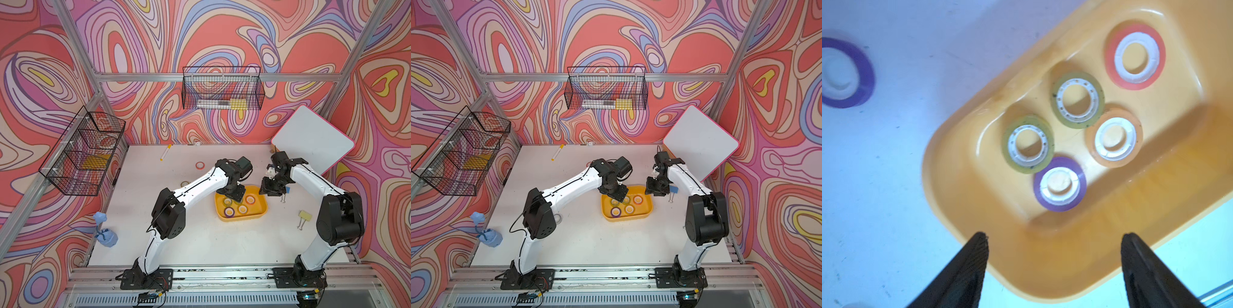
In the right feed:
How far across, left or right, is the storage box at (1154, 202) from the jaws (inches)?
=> right: 3.5 inches
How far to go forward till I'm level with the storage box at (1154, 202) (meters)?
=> 0.069 meters
